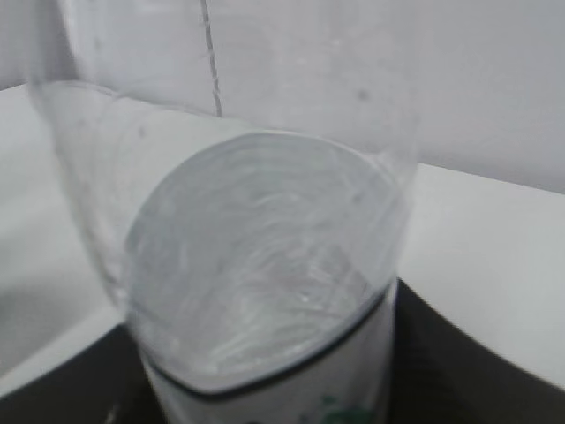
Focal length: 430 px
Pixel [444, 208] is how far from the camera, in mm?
Roughly 305 millimeters
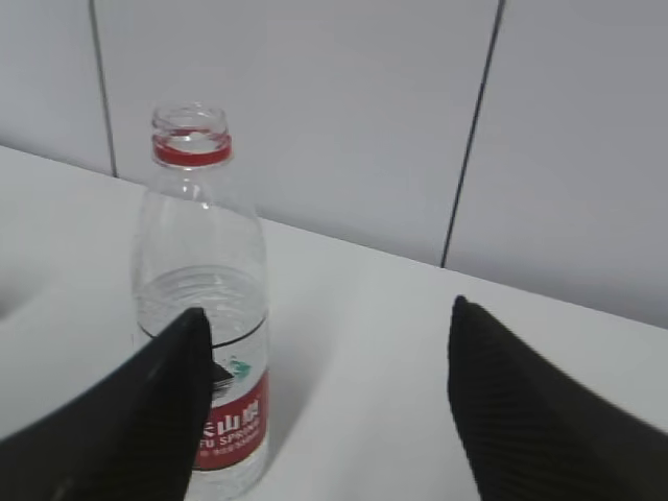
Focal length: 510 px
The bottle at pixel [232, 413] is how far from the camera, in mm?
Roughly 261 millimeters
